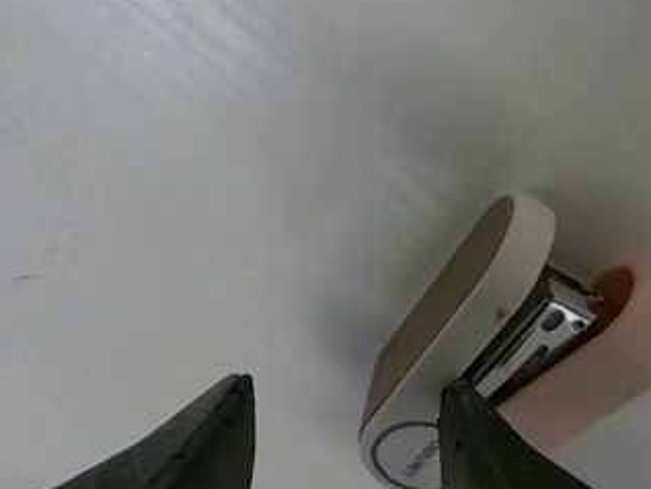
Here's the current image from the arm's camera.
From the look of it, the point at (300, 259) is 172mm from the camera.
From the look of it, the point at (518, 307) is 145mm from the camera.
From the look of it, the point at (9, 124) is 170mm from the camera.
From the look of it, the point at (649, 7) is 130mm from the camera.
From the look of it, the point at (530, 27) is 136mm from the camera.
